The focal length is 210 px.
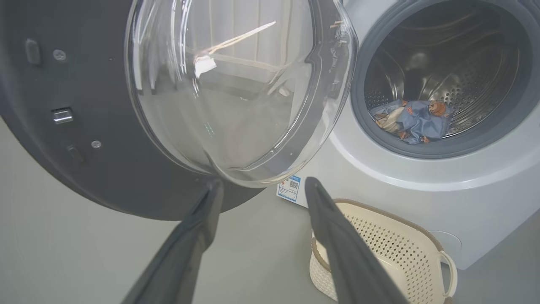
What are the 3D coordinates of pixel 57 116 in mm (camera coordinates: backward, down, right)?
(-136, -22, -149)

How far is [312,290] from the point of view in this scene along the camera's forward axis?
47.6cm

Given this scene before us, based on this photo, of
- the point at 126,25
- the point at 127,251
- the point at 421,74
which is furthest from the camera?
the point at 421,74

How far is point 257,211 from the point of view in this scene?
25.84 inches

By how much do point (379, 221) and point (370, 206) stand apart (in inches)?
1.75

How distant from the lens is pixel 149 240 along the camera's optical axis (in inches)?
21.21

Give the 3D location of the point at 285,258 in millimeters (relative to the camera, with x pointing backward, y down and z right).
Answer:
(-536, 289, 38)

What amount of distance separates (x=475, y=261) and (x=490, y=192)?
22.2cm

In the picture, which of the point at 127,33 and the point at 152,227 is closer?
the point at 127,33

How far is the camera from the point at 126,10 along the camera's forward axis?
0.456 feet

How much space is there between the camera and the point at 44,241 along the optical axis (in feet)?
1.630

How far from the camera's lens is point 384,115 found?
1.703 feet

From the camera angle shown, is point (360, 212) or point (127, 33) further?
point (360, 212)

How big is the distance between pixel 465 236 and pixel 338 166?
0.341 m

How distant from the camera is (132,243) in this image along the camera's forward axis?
526 mm

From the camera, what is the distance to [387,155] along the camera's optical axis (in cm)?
49.3

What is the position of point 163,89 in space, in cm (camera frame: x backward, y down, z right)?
(-17.2, -5.0, -9.1)

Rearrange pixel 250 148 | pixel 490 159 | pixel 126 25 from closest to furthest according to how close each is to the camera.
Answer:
pixel 126 25, pixel 250 148, pixel 490 159

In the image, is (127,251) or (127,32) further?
(127,251)

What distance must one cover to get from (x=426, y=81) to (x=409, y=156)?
1.172 ft

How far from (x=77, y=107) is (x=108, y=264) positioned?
520mm

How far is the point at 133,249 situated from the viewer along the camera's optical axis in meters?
0.515

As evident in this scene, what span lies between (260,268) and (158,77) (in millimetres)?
499
